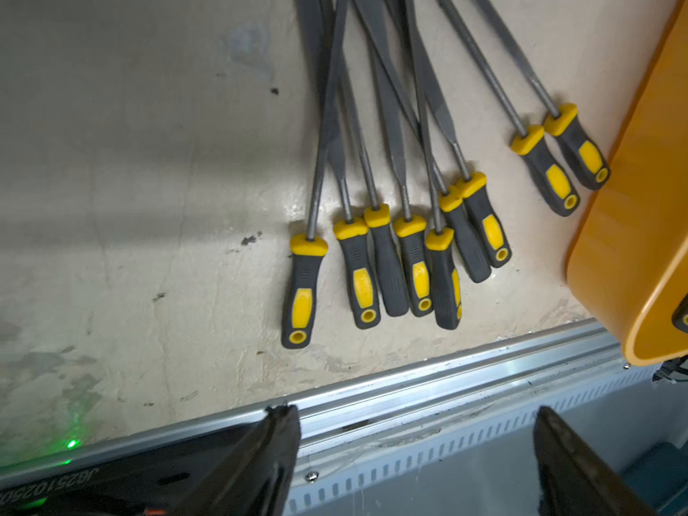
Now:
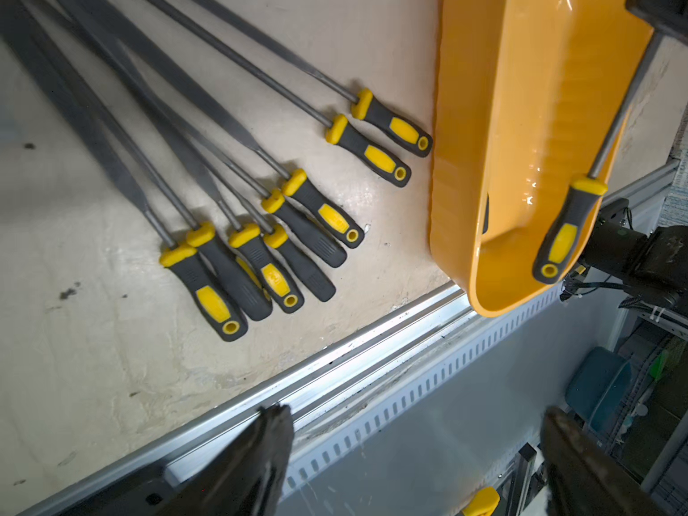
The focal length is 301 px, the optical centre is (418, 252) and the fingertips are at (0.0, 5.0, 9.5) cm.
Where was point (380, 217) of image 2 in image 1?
[523, 241]
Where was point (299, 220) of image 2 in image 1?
[466, 225]
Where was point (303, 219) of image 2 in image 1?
[469, 225]
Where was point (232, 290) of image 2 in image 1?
[384, 279]
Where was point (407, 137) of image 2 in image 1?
[591, 164]
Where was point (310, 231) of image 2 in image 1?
[470, 239]
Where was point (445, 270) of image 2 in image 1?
[587, 305]
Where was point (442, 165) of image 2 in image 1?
[616, 200]
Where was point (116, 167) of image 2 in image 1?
[334, 129]
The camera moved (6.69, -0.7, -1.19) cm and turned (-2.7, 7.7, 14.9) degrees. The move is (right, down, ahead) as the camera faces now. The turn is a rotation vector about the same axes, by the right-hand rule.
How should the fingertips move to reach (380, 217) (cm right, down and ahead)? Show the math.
In image 1: (523, 241)
Lens distortion: small
Corrected for the turn = (523, 241) rotated by (2.7, -7.7, -14.9) degrees = (472, 207)
Parallax in x = 472 − 380 = 92 px
Pixels from centre = 472 − 418 = 54 px
Depth = (focal length × move right − pixels from centre × move ahead) ÷ parallax = (301 × 6.69 − 54 × (-1.19)) ÷ 92 = (2013.69 − (-64.26)) ÷ 92 = 2077.95 ÷ 92 = 22.6 cm
Right of the camera ≈ -2.8 cm
Down from the camera ≈ -2.4 cm
Offset = (right, down, depth) − fingertips = (-2.8, -2.4, 22.6) − (0.0, 5.0, 9.5) = (-2.8, -7.4, 13.1) cm
Would the fingertips close on that exact spot? no
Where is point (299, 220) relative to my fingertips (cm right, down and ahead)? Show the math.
In image 1: (466, 225)
Lens distortion: small
Corrected for the turn = (466, 225) rotated by (2.7, -7.7, -14.9) degrees = (415, 205)
Parallax in x = 415 − 299 = 116 px
Pixels from centre = 415 − 418 = -3 px
Depth = (focal length × move right − pixels from centre × move ahead) ÷ parallax = (301 × 6.69 − (-3) × (-1.19)) ÷ 116 = (2013.69 − 3.57) ÷ 116 = 2010.12 ÷ 116 = 17.3 cm
Right of the camera = (x − centre x) × depth ÷ focal length = (299 − 418) × 17.3 ÷ 301 = -6.8 cm
Down from the camera = (y − centre y) × depth ÷ focal length = (220 − 252) × 17.3 ÷ 301 = -1.8 cm
Offset = (right, down, depth) − fingertips = (-6.8, -1.8, 17.3) − (0.0, 5.0, 9.5) = (-6.8, -6.8, 7.8) cm
Would the fingertips close on that exact spot? no
